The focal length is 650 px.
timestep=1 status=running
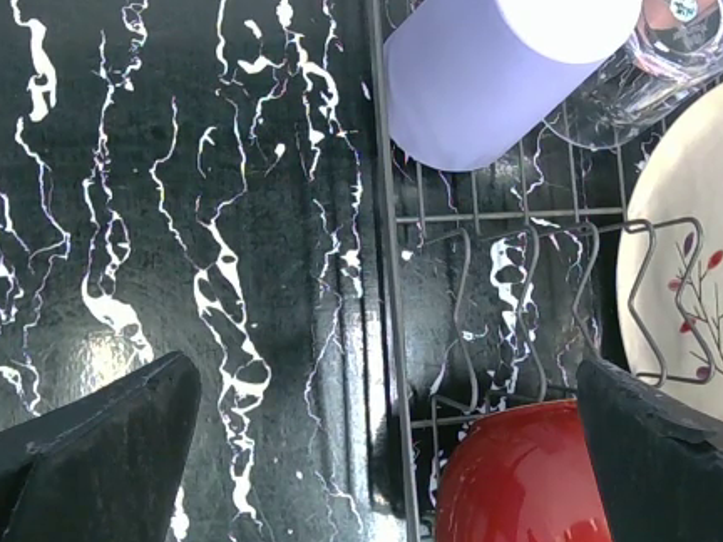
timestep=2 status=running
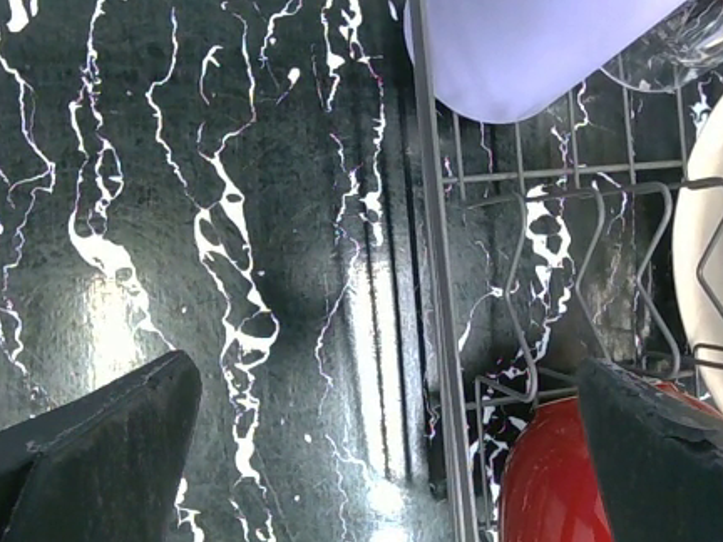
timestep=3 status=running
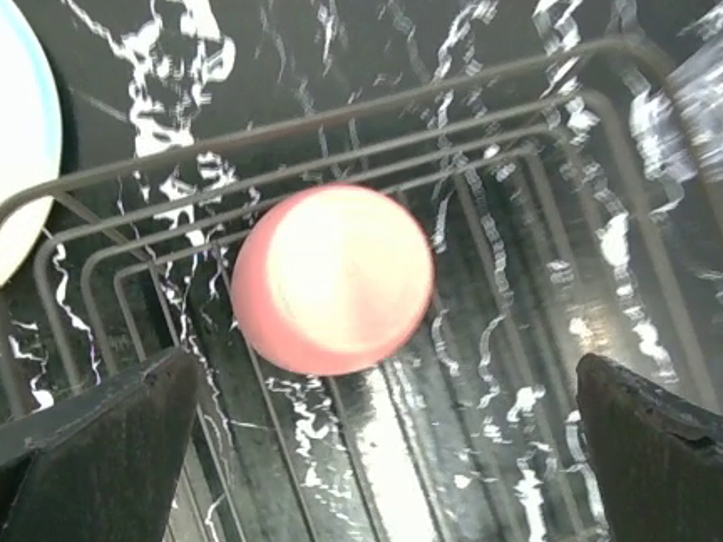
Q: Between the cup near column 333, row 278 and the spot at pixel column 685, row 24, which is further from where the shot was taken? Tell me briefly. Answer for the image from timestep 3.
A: Probably the spot at pixel column 685, row 24.
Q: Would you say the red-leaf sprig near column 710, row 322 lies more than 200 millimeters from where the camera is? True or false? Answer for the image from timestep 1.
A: True.
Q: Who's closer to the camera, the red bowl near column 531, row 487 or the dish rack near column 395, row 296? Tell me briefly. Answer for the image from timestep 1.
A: The red bowl sits closer.
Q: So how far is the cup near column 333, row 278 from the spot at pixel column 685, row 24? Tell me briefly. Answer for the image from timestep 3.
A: roughly 303 millimeters
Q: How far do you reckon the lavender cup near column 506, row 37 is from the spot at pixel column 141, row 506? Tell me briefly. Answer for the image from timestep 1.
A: ~186 millimeters
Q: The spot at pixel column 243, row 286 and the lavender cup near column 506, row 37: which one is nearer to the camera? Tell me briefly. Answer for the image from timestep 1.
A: Should be the lavender cup near column 506, row 37.
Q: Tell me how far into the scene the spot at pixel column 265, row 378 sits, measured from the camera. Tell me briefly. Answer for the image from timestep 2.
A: That's 315 millimeters.
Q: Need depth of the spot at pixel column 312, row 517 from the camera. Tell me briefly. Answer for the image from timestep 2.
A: Depth: 319 millimeters.
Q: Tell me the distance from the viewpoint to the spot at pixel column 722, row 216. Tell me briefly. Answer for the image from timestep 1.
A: About 310 millimeters.
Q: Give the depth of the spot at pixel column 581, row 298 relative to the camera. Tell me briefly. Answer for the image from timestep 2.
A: Maybe 338 millimeters.
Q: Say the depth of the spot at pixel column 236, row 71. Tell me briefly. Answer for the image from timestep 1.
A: Around 357 millimeters.
